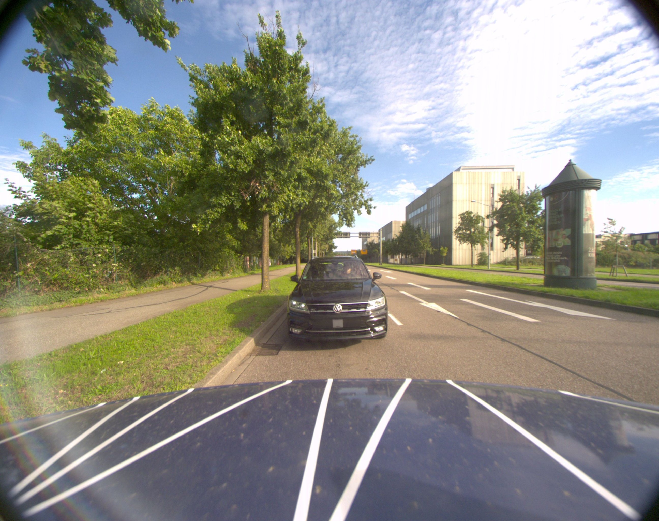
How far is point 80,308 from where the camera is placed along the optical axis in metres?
6.93

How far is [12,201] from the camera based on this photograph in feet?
28.1

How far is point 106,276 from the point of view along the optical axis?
8.53 m

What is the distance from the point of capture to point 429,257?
237ft

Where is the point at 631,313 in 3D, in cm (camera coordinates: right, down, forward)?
(765, 127, 589)

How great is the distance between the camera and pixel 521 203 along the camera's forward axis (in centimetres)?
2877

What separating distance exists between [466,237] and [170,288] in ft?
138

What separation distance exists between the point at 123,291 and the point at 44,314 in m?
2.70

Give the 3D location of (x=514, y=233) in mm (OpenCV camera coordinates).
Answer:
(23320, -3777, 29346)

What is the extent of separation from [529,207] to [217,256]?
1328 inches

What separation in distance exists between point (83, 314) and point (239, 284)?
7.91 meters

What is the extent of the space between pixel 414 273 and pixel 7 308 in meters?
22.7

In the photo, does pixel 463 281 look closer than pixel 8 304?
No

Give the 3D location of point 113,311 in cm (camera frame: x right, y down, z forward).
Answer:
(-644, 144, 685)

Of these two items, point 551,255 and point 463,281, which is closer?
point 551,255

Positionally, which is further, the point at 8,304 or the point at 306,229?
the point at 306,229

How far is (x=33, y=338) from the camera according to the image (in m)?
4.52

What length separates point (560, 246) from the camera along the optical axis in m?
9.52

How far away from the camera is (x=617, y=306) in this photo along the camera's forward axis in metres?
6.36

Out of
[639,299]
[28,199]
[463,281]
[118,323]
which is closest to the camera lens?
[118,323]

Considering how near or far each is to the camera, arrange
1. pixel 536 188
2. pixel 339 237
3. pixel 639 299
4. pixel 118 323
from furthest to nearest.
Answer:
pixel 339 237, pixel 536 188, pixel 639 299, pixel 118 323

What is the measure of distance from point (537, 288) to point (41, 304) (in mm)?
17770

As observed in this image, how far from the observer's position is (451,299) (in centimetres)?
893
